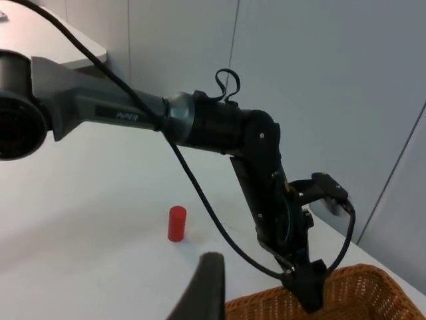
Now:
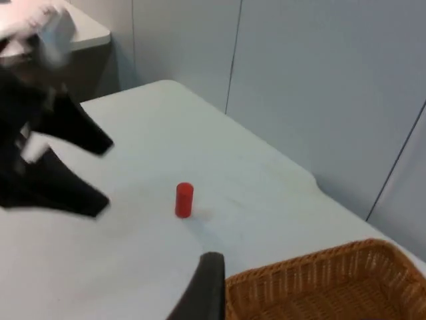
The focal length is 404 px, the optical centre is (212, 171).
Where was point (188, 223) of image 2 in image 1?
[179, 246]
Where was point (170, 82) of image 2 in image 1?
hidden
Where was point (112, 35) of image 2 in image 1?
[108, 54]
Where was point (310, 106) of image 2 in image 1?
[302, 130]
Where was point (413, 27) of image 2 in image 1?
[401, 58]
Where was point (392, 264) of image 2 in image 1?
[381, 290]
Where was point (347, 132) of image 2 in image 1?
[337, 157]
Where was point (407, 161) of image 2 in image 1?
[396, 187]
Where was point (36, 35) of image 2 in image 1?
moved
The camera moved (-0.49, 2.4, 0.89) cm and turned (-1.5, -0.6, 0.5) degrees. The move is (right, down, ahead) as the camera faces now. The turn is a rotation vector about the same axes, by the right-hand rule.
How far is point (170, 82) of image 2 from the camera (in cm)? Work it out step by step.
In image 1: hidden, so can't triangulate
Estimated depth ≈ 109.4 cm
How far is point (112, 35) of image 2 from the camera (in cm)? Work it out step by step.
In image 1: (108, 54)
Lens distortion: small
Corrected for the turn = (108, 54) rotated by (1.5, 0.6, -0.5) degrees = (111, 44)
Parallax in y = 44 − 35 = 9 px, too small to triangulate
Estimated depth ≈ 132.2 cm
